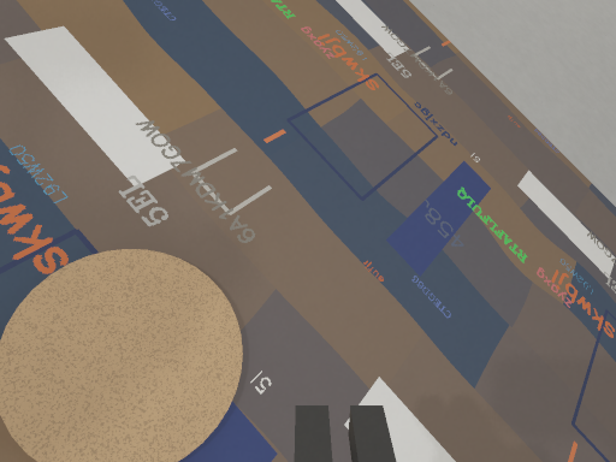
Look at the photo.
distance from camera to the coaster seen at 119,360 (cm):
17.2
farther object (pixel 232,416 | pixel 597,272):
pixel 597,272
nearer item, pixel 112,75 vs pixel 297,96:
pixel 112,75
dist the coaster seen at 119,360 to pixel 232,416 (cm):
5.4
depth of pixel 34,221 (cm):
18.7
